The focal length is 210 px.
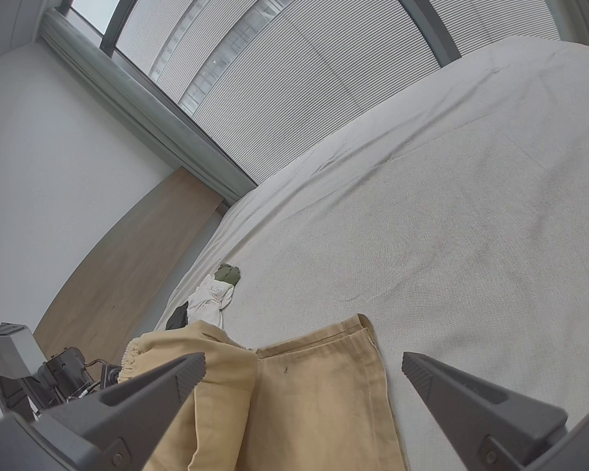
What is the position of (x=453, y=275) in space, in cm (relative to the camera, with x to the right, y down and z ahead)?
(16.0, 3.8, 17.7)

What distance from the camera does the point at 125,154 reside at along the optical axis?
1.141 meters

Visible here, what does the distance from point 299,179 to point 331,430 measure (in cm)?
75.5

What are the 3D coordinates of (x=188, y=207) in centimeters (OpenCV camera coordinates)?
(-68.0, -18.6, 127.7)

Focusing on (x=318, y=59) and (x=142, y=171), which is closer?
(x=318, y=59)

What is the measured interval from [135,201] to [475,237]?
1.493 metres

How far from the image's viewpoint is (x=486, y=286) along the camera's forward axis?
14.5cm

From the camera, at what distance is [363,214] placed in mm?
360

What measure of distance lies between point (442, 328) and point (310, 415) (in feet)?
0.537

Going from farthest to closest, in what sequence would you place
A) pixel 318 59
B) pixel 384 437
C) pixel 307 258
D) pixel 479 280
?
pixel 318 59 > pixel 307 258 > pixel 479 280 > pixel 384 437

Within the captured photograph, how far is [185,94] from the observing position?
115.9 centimetres

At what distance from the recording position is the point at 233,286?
0.546 meters

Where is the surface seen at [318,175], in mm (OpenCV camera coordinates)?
(75, -188, 650)

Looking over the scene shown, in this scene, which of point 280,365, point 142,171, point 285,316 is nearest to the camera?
point 280,365

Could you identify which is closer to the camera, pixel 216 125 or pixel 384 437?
pixel 384 437

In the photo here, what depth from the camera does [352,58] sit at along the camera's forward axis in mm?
869

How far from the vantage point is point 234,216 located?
1.171 m

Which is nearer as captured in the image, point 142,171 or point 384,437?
point 384,437

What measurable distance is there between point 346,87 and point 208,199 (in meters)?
1.106

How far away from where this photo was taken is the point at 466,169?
0.819ft

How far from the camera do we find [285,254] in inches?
18.09

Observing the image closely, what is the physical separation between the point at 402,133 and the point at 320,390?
55.8cm

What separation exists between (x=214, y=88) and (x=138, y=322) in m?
1.351
